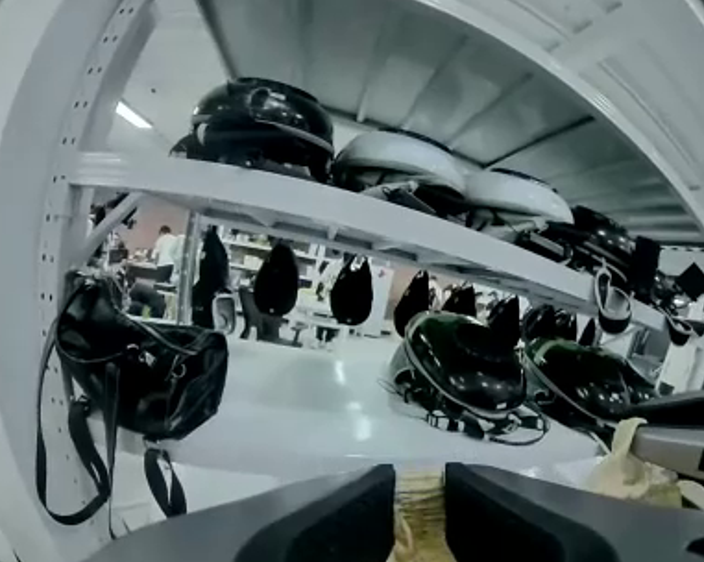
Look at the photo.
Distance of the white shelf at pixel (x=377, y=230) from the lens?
~414mm
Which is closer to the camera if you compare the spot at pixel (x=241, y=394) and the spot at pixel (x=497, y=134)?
the spot at pixel (x=241, y=394)
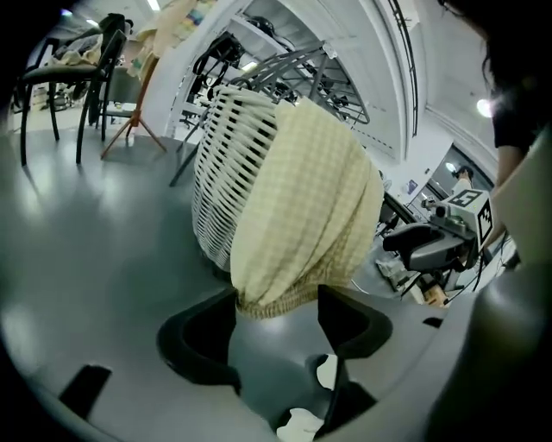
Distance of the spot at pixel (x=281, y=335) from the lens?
~304mm
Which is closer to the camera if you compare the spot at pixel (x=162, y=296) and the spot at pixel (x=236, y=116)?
the spot at pixel (x=236, y=116)
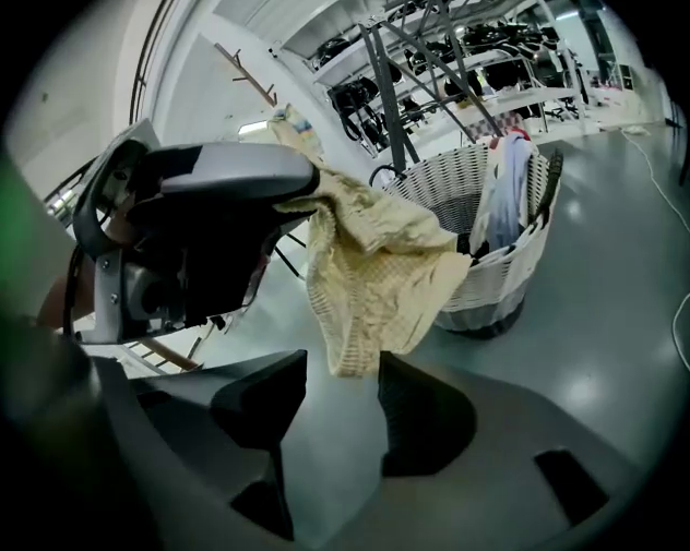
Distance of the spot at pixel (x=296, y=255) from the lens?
~1923mm
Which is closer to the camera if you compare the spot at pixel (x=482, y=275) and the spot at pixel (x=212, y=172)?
the spot at pixel (x=212, y=172)
